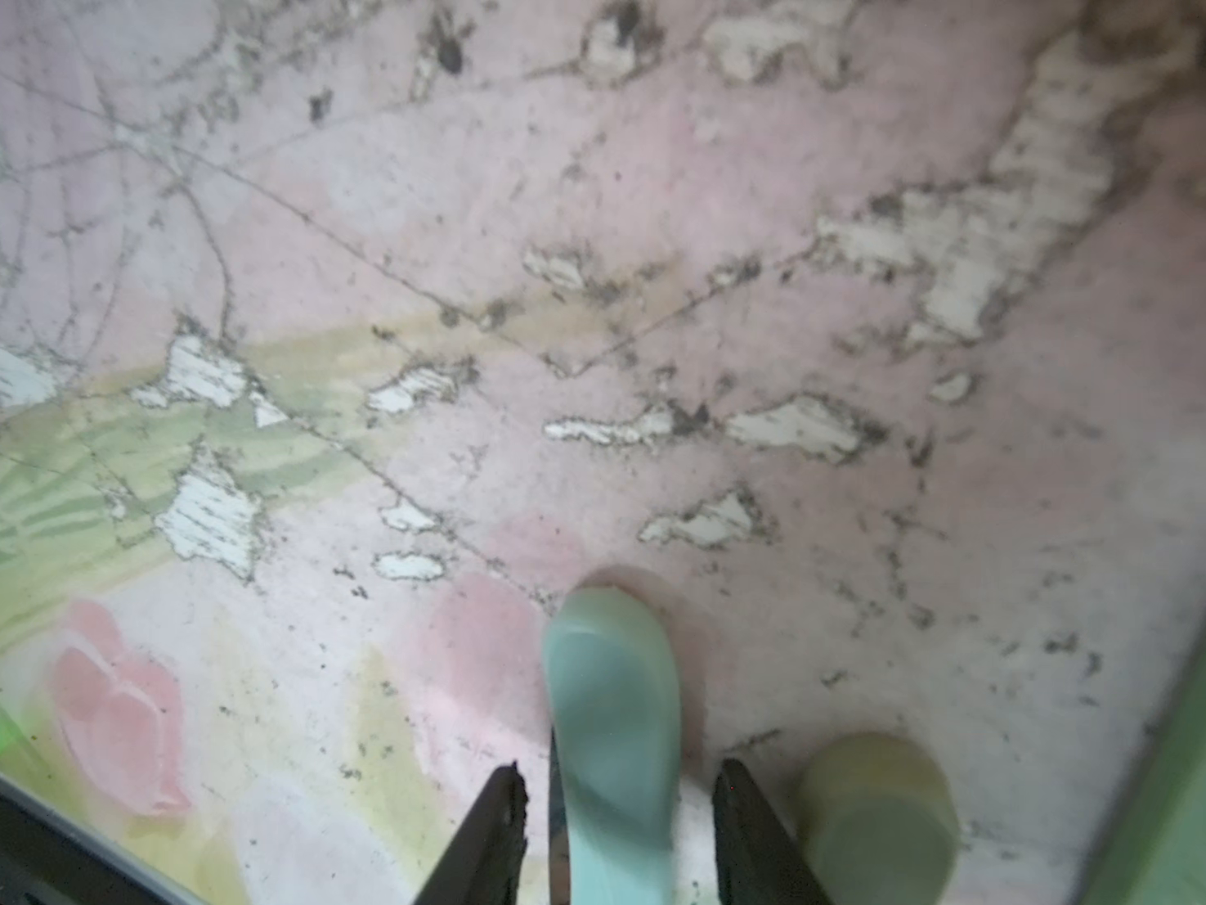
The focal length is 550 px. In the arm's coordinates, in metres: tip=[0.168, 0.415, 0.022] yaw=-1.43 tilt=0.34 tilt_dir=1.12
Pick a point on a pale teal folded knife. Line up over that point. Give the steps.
Pale teal folded knife: at (612, 681)
Spot straight below the gripper: (615, 796)
Error right in the picture ≈ -0.001 m
Error up in the picture ≈ 0.022 m
Picture right, in the arm's axes = (cos(yaw), sin(yaw)) = (cos(-1.43), sin(-1.43)) = (0.140, -0.990)
Picture up, in the arm's axes = (-sin(yaw), cos(yaw)) = (0.990, 0.140)
Move = error right × picture right + error up × picture up = -0.001 × (0.140, -0.990) + 0.022 × (0.990, 0.140) = (0.022, 0.004) m
Target = tip + move = (0.168, 0.415) + (0.022, 0.004) = (0.190, 0.419) m
Distance to move = √(0.022² + 0.004²) = 0.022 m
Already lined up (within 0.02 m)? 0.022 ≥ 0.02, so no
